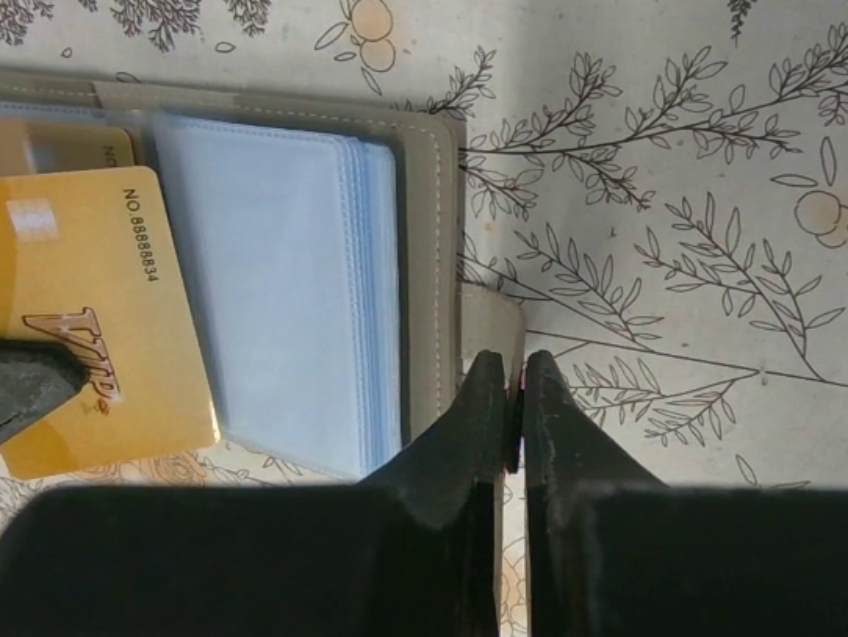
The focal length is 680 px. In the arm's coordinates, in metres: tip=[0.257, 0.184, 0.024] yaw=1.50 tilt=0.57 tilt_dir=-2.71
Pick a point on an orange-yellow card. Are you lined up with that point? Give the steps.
Orange-yellow card: pixel (41, 251)
Spot straight below the gripper: (541, 326)
Offset right in the image ≈ -0.114 m
Offset up in the image ≈ 0.021 m
Image right, in the arm's axes = (cos(yaw), sin(yaw)) = (cos(1.50), sin(1.50)) = (0.071, 0.997)
Image up, in the arm's axes = (-sin(yaw), cos(yaw)) = (-0.997, 0.071)
Move = offset right × image right + offset up × image up = -0.114 × (0.071, 0.997) + 0.021 × (-0.997, 0.071) = (-0.029, -0.112) m
New position = tip + move = (0.257, 0.184) + (-0.029, -0.112) = (0.228, 0.072) m
Distance to move = √((-0.029)² + (-0.112)²) = 0.116 m
Lined up (within 0.02 m)? 0.116 ≥ 0.02, so no
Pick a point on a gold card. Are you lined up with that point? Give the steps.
Gold card: pixel (3, 146)
Spot straight below the gripper: (541, 326)
Offset right in the image ≈ -0.144 m
Offset up in the image ≈ 0.041 m
Image right, in the arm's axes = (cos(yaw), sin(yaw)) = (cos(1.50), sin(1.50)) = (0.071, 0.997)
Image up, in the arm's axes = (-sin(yaw), cos(yaw)) = (-0.997, 0.071)
Move = offset right × image right + offset up × image up = -0.144 × (0.071, 0.997) + 0.041 × (-0.997, 0.071) = (-0.051, -0.141) m
New position = tip + move = (0.257, 0.184) + (-0.051, -0.141) = (0.206, 0.043) m
Distance to move = √((-0.051)² + (-0.141)²) = 0.150 m
Lined up (within 0.02 m)? 0.150 ≥ 0.02, so no
